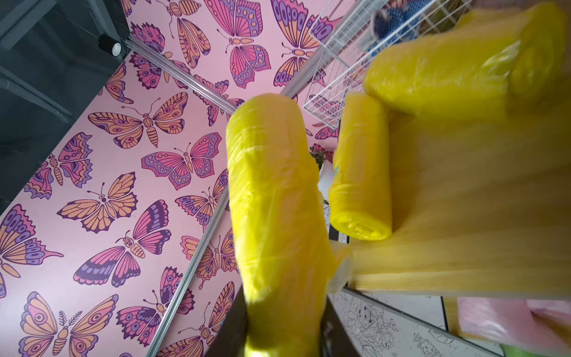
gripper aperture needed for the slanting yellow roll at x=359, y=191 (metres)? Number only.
0.049

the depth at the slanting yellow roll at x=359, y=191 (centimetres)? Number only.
16.5

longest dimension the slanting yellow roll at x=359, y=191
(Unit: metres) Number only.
0.148

